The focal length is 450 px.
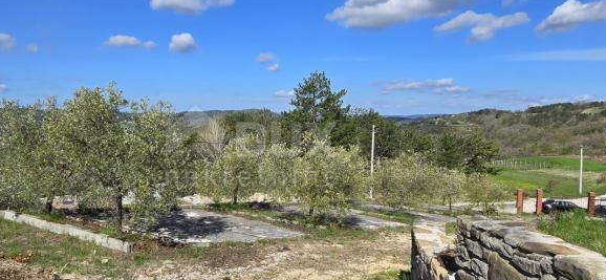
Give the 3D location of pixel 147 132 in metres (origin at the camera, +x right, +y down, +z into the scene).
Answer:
(-4.42, -0.20, 12.21)

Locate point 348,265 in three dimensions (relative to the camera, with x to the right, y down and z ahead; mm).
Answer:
(980, 2851, 10286)

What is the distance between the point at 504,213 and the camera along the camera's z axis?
1081 inches

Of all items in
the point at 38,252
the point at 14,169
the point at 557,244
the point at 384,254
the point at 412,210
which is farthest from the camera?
the point at 412,210

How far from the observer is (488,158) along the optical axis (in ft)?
184

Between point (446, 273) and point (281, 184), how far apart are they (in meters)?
14.8

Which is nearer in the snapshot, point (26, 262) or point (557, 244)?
point (557, 244)

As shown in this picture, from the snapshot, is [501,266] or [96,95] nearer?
[501,266]

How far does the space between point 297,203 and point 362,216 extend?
3.94m

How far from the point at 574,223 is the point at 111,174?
34.3ft

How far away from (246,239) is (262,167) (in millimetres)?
7798

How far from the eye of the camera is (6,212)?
1414 centimetres

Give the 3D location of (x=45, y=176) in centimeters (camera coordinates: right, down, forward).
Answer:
(-788, 112, 1285)

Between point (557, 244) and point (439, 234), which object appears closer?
point (557, 244)

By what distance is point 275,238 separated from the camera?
13.8m

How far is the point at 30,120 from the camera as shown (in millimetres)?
15073

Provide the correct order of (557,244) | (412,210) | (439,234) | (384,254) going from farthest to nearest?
(412,210) > (384,254) > (439,234) > (557,244)

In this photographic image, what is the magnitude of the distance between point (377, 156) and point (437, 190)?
25.2 meters

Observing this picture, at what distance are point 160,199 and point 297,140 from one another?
2965cm

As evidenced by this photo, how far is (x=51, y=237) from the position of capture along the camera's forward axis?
38.3ft

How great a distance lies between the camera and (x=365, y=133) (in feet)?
166

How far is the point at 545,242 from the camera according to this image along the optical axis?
4.49 m

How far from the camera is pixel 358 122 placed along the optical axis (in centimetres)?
4982
